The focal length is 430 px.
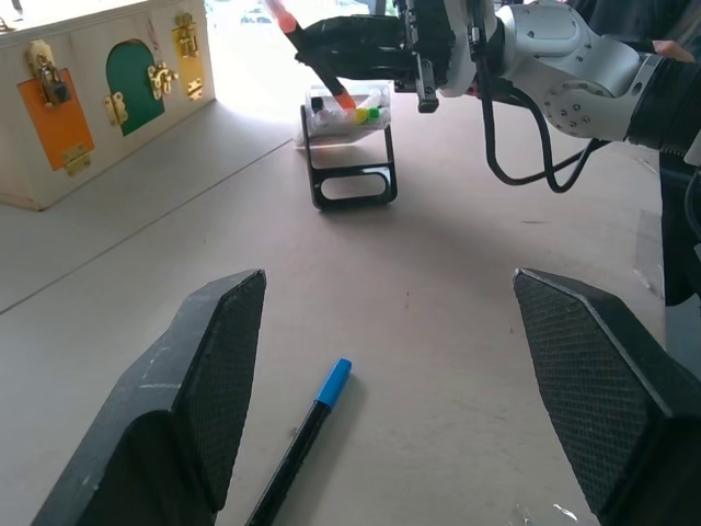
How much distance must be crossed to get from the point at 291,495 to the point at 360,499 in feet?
0.10

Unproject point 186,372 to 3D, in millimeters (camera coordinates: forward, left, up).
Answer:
(61, 23, -15)

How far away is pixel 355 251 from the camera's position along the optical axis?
1.064 feet

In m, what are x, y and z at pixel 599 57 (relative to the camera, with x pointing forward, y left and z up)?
(0.282, -0.164, 0.137)

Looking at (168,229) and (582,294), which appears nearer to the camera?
(582,294)

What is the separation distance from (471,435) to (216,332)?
182 millimetres

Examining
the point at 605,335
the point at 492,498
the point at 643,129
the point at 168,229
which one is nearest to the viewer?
the point at 605,335

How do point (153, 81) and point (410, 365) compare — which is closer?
point (410, 365)

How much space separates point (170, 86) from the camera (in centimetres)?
42.4

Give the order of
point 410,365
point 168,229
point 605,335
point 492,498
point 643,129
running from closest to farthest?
point 605,335 < point 492,498 < point 410,365 < point 643,129 < point 168,229

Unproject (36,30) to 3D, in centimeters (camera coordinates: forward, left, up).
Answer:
(28.6, 20.9, 15.6)

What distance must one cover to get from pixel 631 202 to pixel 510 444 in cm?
29.9

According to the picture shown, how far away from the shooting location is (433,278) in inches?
11.99

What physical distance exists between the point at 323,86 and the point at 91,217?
20.7 cm

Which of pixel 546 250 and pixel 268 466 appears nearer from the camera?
pixel 268 466

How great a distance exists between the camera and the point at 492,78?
0.998ft

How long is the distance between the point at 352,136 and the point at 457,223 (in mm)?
111

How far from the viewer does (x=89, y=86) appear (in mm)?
333

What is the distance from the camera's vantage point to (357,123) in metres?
0.32

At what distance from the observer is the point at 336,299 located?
0.28 metres

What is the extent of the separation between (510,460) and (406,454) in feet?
0.16

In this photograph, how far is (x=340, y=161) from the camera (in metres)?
0.37

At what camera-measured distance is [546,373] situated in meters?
0.09
